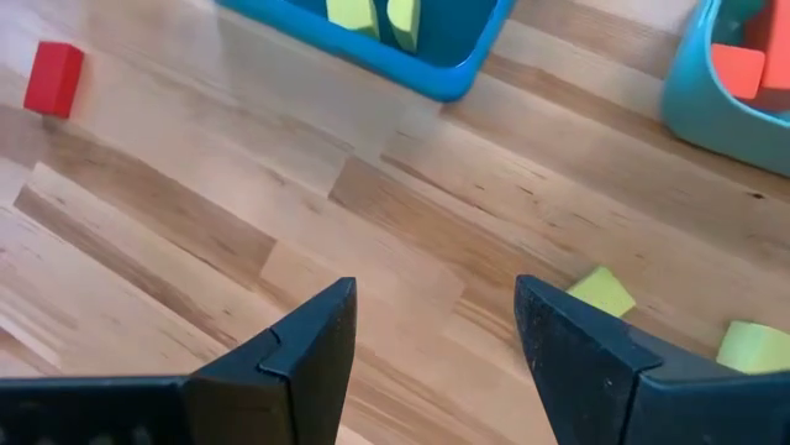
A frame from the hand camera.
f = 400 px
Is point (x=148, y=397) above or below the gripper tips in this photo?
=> below
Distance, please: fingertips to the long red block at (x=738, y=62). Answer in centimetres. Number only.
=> 24.8
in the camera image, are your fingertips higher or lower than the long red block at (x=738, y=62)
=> lower
